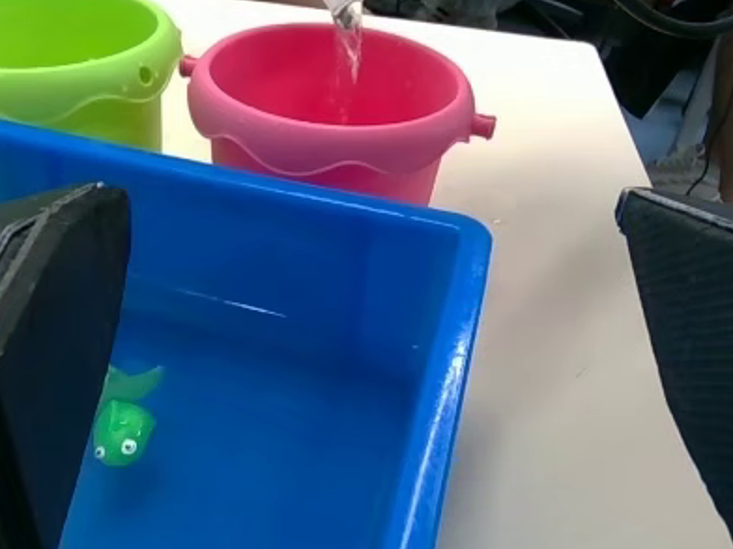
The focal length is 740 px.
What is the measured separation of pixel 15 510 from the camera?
0.064 metres

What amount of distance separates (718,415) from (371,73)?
287 mm

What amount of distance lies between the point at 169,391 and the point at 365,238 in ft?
0.292

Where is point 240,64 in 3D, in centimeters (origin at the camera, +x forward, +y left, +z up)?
(32.0, 5.6, 9.3)

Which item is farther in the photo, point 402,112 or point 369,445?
point 402,112

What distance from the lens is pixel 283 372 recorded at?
0.892ft

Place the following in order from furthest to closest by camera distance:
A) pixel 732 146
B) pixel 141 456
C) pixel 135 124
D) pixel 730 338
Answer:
pixel 732 146
pixel 135 124
pixel 141 456
pixel 730 338

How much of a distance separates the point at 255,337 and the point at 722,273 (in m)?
0.213

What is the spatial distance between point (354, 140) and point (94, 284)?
18.7cm

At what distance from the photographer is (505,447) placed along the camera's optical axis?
0.896ft

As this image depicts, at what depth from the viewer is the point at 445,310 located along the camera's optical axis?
21.0 cm

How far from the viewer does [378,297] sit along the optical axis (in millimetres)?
253

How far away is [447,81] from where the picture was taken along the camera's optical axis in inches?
12.41

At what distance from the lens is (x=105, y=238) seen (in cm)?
8.4

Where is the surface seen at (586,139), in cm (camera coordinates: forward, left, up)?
(48.0, -14.2, 8.8)

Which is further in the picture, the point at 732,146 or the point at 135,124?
the point at 732,146

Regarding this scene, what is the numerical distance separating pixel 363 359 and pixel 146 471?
3.24 inches

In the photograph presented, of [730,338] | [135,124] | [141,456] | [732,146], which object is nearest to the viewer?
[730,338]

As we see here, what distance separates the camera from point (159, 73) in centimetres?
30.2

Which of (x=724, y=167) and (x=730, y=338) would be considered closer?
(x=730, y=338)

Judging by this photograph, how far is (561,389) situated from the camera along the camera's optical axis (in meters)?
0.299

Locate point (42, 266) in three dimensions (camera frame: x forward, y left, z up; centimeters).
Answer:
(6.6, 3.0, 0.1)

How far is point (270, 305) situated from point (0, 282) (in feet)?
0.667
